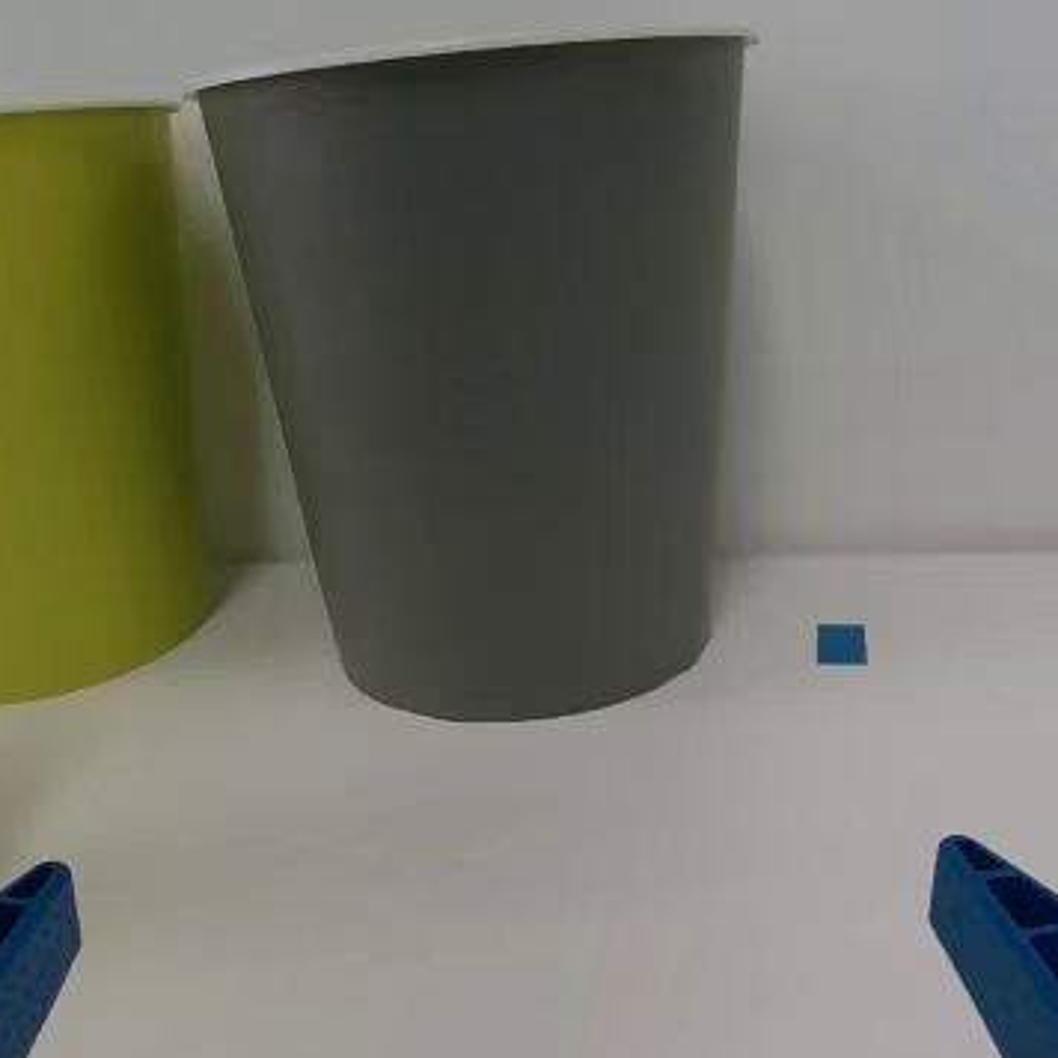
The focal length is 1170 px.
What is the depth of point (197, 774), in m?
0.414
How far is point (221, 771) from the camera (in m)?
0.415
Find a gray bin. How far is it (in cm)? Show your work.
Position in the image: (494, 355)
Opposite edges: (470, 52), (531, 718)
Size in pixels = √((531 − 470)² + (718 − 52)²) = 669 px
Physical size ≈ 22.7 cm
Distance from the camera = focal length × physical size ÷ size in pixels = 1170 × 22.7 ÷ 669 = 39.7 cm
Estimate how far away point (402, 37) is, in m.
0.511
